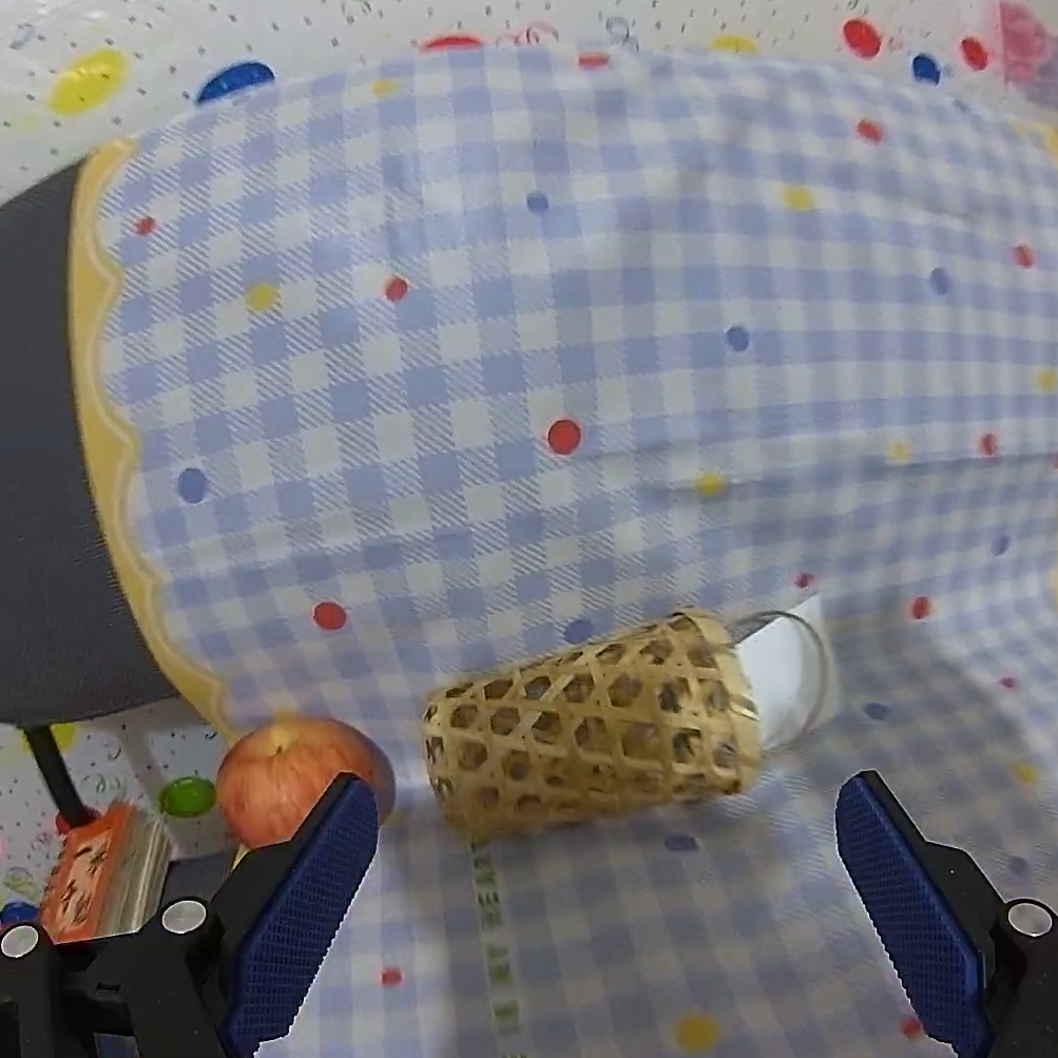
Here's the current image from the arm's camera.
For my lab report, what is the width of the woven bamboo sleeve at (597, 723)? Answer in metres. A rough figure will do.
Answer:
0.08
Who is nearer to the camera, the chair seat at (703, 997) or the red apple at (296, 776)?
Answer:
chair seat
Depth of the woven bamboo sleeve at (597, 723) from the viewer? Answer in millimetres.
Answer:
262
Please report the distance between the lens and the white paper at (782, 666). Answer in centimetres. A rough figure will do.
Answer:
32
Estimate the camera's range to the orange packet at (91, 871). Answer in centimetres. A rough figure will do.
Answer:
24
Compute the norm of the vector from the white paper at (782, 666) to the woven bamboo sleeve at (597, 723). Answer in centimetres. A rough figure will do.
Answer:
11
